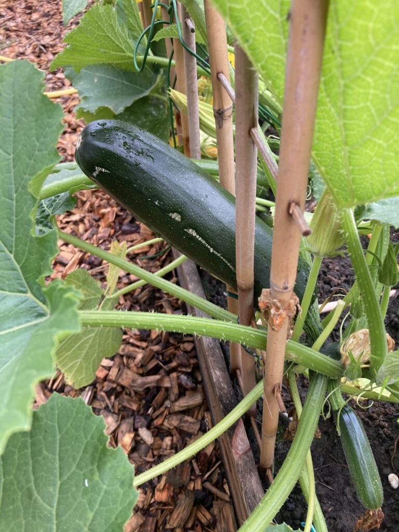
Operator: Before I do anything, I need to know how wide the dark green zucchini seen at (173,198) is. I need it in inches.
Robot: The breadth of the dark green zucchini seen at (173,198) is about 3.9 in.
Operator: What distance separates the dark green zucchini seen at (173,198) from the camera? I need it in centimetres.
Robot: The estimated depth of the dark green zucchini seen at (173,198) from the camera is 81.2 cm.
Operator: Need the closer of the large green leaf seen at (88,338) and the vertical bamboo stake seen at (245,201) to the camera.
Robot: Between the large green leaf seen at (88,338) and the vertical bamboo stake seen at (245,201), the one closer to the camera is the vertical bamboo stake.
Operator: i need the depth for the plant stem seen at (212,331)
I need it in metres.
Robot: The camera is separated from the plant stem seen at (212,331) by 0.625 m.
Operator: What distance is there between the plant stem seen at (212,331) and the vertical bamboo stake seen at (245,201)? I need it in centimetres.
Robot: Measured point to point, the plant stem seen at (212,331) and the vertical bamboo stake seen at (245,201) are 13.0 cm apart.
